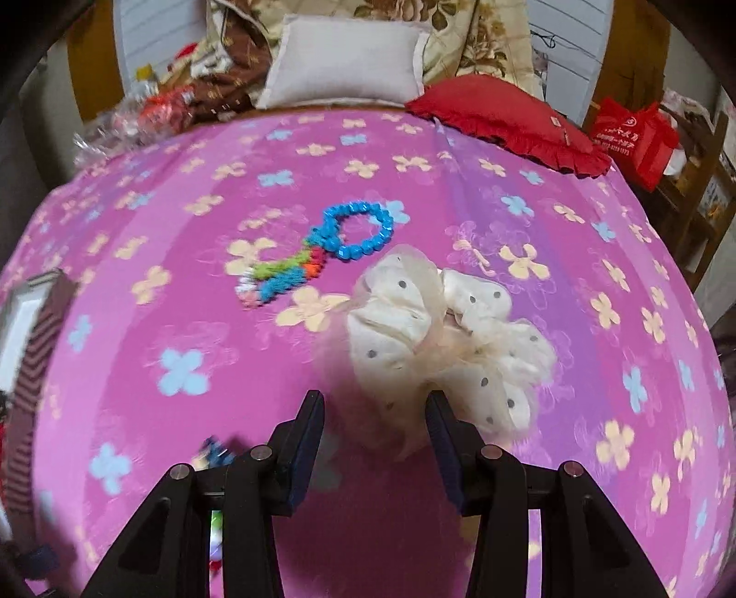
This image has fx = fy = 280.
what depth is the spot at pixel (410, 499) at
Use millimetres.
It's roughly 119 millimetres from the lens.

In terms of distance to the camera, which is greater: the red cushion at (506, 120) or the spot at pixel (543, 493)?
Farther: the red cushion at (506, 120)

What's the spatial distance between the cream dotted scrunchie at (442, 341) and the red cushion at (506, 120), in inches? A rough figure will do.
My estimate is 17 inches.

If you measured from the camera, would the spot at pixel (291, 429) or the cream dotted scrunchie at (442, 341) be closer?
The spot at pixel (291, 429), I think.

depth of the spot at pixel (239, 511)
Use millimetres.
52 millimetres or so.

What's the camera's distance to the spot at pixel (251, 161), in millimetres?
Depth: 284 millimetres.

